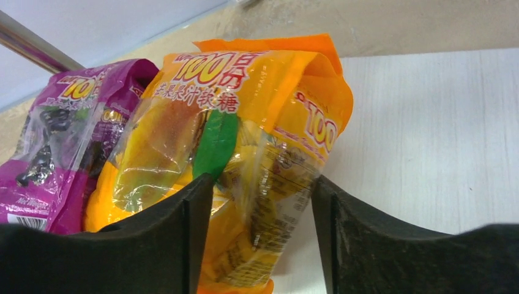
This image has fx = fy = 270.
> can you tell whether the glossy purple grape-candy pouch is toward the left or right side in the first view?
Left.
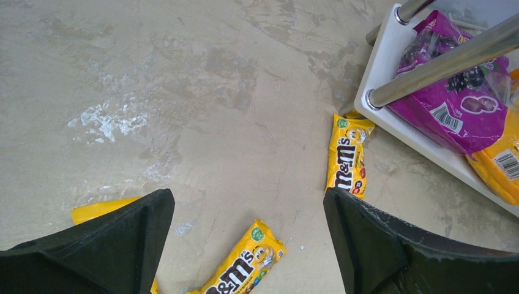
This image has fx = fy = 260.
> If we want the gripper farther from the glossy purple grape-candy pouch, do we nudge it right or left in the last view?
Left.
